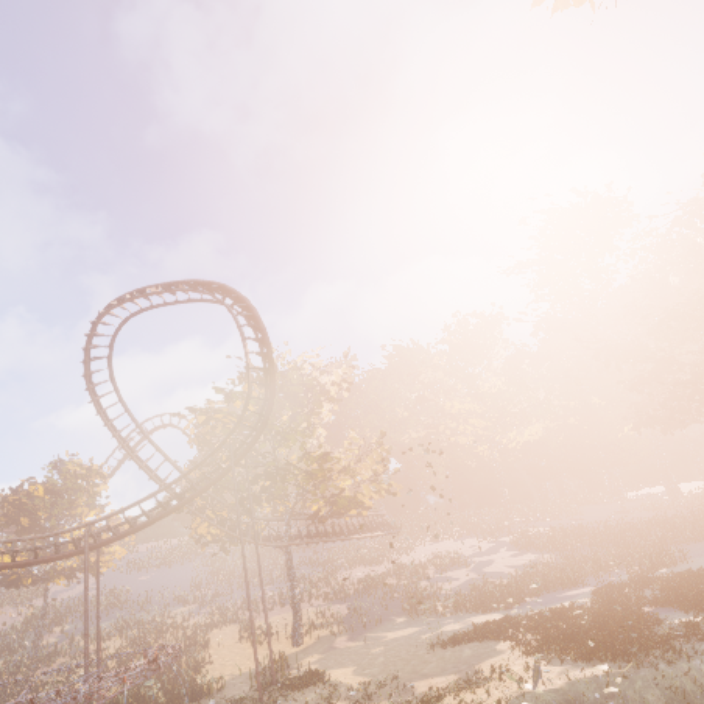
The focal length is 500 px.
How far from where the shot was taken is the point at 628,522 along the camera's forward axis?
4953 cm

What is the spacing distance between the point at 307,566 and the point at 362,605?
2049 cm

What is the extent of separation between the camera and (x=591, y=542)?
1824 inches

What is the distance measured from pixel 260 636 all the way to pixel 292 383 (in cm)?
1782

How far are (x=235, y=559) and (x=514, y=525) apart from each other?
115 feet

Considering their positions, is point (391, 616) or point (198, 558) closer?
point (391, 616)

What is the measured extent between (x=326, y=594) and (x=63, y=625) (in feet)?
83.9

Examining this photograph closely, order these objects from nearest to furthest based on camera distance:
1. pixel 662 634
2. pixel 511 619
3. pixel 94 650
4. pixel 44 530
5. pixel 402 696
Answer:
pixel 662 634 → pixel 402 696 → pixel 511 619 → pixel 94 650 → pixel 44 530

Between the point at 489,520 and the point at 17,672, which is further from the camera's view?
the point at 489,520

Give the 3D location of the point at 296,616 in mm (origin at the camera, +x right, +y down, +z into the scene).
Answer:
(-3845, 18105, 34395)

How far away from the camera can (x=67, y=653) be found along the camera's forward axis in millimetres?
41138

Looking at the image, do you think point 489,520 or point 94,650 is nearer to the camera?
point 94,650

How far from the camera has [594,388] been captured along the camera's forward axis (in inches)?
2510

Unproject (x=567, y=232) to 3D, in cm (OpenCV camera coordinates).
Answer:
(2865, -1589, 6688)

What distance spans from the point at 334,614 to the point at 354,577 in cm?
1299

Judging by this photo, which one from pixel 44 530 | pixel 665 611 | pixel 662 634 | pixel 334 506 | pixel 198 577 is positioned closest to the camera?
pixel 662 634

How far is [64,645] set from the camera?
4315cm

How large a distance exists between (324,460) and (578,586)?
19152mm

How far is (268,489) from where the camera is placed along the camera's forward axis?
3437cm

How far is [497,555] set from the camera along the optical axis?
48.3 meters

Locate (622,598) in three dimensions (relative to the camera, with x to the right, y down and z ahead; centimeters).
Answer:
(1380, 1264, 2606)

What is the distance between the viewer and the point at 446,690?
1906 cm

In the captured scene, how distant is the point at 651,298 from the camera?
57.8m
